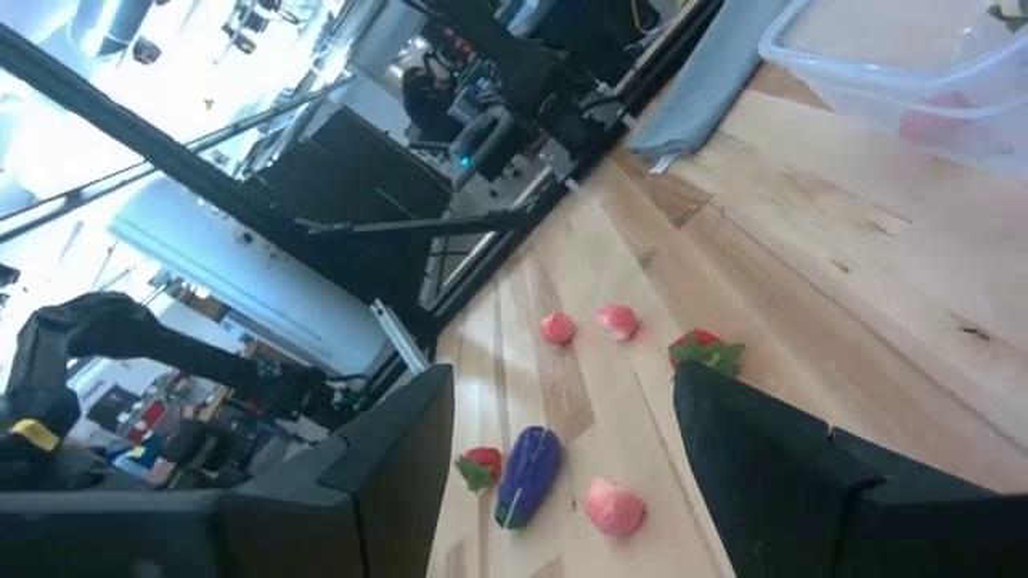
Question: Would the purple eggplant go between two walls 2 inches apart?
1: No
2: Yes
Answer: 2: Yes

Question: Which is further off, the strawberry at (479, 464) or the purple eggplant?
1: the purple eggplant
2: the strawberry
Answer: 2: the strawberry

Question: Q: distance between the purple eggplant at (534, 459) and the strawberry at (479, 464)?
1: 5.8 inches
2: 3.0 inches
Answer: 2: 3.0 inches

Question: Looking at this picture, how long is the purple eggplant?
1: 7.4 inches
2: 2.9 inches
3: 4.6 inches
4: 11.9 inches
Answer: 2: 2.9 inches

